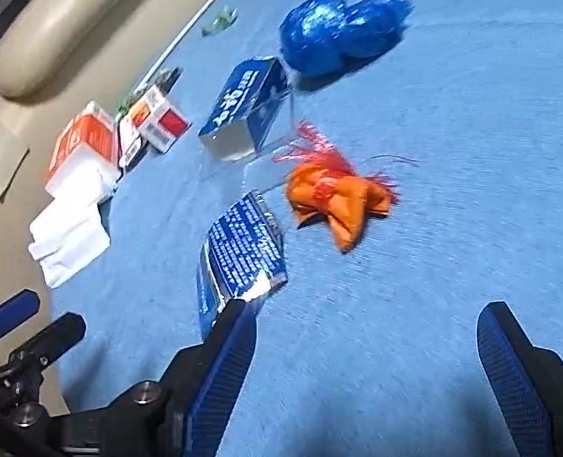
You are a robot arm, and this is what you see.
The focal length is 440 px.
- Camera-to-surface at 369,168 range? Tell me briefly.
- Somewhere near 27.6cm.
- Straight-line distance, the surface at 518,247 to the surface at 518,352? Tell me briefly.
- Roughly 12.2cm in a straight line.
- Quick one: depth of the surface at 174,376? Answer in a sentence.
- I'd say 9.3cm.
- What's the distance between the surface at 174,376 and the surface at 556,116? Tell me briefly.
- 23.5cm or so.
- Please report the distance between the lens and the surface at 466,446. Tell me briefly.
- 16.0cm from the camera.
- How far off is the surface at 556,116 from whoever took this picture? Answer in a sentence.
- I'd say 20.8cm.
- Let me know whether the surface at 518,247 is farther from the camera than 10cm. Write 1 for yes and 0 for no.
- 1
